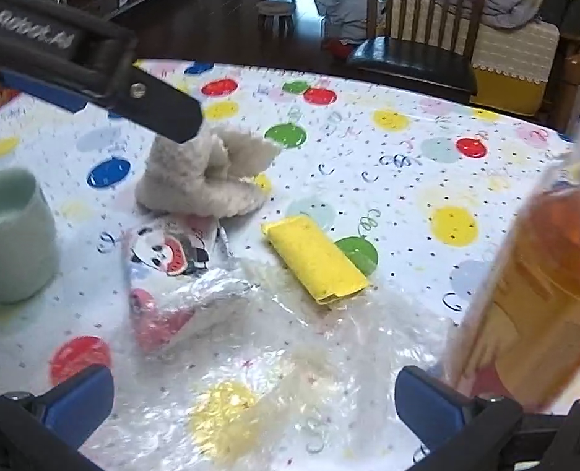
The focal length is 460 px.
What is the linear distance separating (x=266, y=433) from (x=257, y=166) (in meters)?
0.198

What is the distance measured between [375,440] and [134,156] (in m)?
0.348

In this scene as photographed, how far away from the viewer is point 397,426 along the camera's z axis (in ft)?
0.806

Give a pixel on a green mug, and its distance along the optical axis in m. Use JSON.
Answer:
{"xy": [0, 236], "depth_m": 0.254}

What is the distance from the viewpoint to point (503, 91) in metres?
1.685

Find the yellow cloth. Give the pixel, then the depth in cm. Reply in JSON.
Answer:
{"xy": [315, 261], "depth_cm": 31.3}

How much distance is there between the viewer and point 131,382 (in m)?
0.261

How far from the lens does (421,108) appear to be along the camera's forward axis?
527 millimetres

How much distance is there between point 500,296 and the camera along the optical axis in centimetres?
18.2

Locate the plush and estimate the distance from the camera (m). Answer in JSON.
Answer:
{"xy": [204, 182], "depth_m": 0.297}

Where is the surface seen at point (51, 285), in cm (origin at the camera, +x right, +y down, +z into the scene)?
(-18.1, 3.6, 31.6)

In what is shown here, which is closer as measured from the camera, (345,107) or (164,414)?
(164,414)

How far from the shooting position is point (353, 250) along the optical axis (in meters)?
0.350

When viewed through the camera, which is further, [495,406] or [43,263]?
[43,263]

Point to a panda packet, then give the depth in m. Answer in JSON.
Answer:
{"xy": [173, 286], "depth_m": 0.273}

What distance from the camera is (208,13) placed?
10.740 ft

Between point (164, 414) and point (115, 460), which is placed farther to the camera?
point (164, 414)

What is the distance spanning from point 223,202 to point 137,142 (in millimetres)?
196

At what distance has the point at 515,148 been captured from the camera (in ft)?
1.559

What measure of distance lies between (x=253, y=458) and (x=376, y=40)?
1644mm

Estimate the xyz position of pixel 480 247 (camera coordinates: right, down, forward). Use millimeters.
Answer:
(156, 8, 356)
